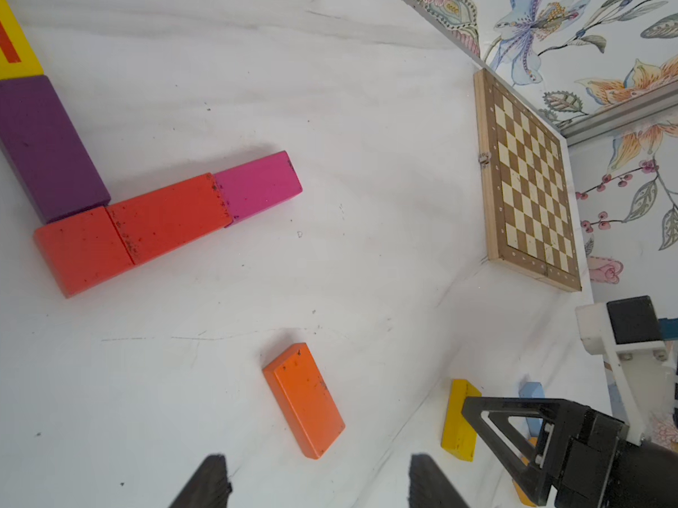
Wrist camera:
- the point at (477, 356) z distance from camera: 38.9 cm
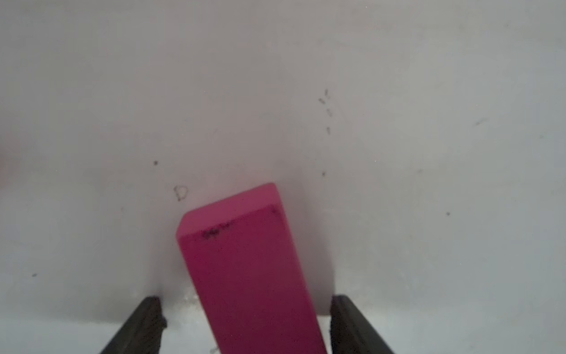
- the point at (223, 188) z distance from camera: 8.9 cm
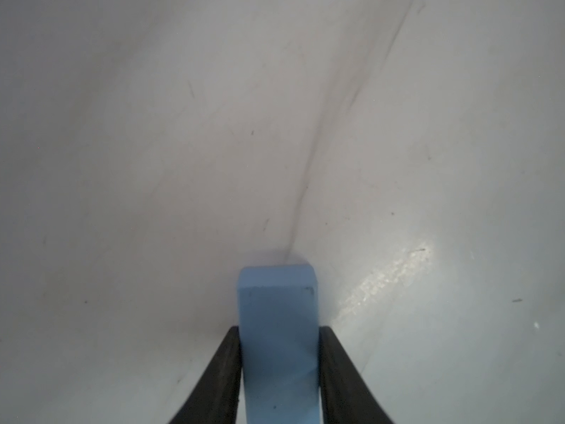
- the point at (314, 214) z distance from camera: 9.0 cm
